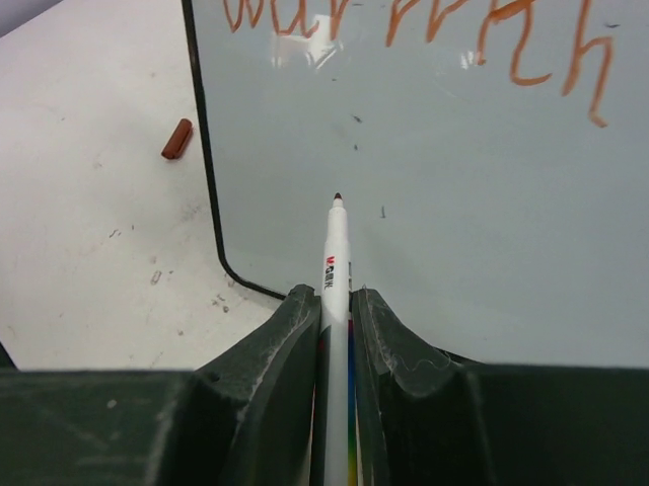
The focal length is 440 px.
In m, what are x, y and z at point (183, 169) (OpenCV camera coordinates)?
(-0.122, -0.064, 0.386)

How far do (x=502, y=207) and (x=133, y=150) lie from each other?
343 mm

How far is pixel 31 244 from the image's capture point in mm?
370

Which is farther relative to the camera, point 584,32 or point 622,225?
point 622,225

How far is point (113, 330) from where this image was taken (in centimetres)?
31.9

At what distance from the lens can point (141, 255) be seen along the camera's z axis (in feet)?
1.139

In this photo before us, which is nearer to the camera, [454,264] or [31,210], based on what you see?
[454,264]

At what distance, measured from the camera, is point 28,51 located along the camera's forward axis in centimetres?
51.8

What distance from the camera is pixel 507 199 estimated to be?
180mm

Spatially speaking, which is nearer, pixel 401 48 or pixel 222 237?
pixel 401 48

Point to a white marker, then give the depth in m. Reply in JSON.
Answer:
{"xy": [335, 253], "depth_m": 0.157}

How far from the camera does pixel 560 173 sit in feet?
0.538

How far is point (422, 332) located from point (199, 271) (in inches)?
6.82

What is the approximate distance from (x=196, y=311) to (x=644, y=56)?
28.5 cm

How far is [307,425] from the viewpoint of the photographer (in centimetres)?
9.9

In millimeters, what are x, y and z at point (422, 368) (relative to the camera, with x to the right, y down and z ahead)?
(17, 22, 77)

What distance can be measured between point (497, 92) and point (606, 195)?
0.057 metres

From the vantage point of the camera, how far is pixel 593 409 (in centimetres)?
3.0

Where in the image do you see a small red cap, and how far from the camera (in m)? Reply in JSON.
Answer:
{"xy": [177, 139], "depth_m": 0.393}
